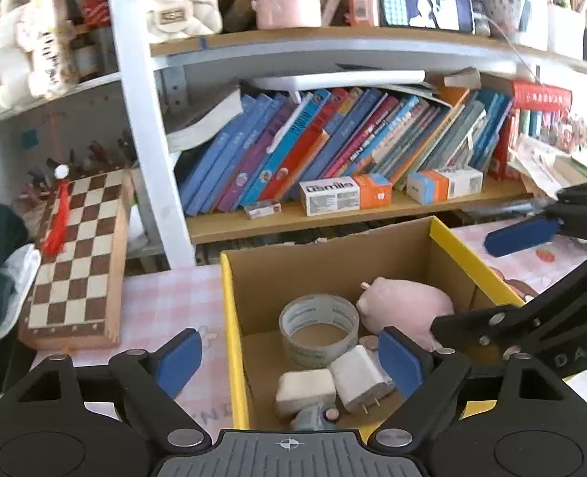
[INFO] the checked worktop @ (171, 295)-point (399, 235) closer to camera: point (399, 235)
[INFO] farther item, point (500, 420) vs the chessboard @ (78, 257): chessboard @ (78, 257)
[INFO] camera depth of the cardboard box @ (328, 252) (centimeters): 36.6
[INFO] closer to viewer point (482, 442) vs point (48, 63): point (482, 442)
[INFO] farthest of point (154, 387) and point (96, 90): point (96, 90)
[INFO] depth reading for point (133, 362) (centimeters): 8.8
